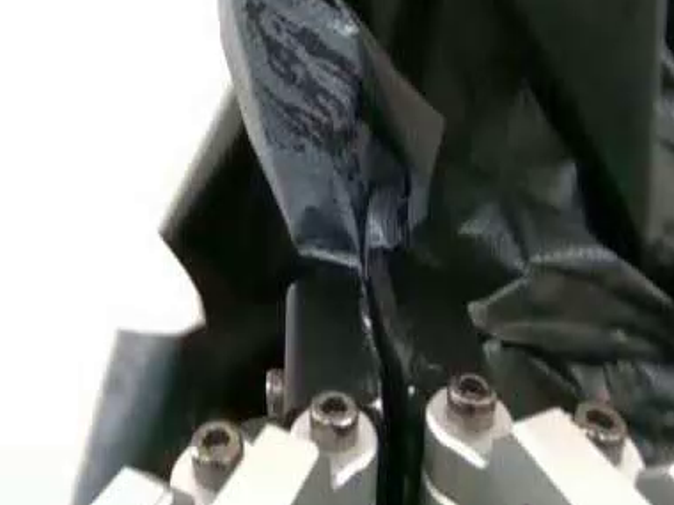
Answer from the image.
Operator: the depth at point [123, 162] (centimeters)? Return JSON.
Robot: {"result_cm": 38.8}
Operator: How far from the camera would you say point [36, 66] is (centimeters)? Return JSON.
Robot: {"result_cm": 38.6}
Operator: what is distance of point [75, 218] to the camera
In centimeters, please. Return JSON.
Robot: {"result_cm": 40.9}
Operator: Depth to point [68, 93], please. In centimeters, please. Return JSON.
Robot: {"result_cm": 38.5}
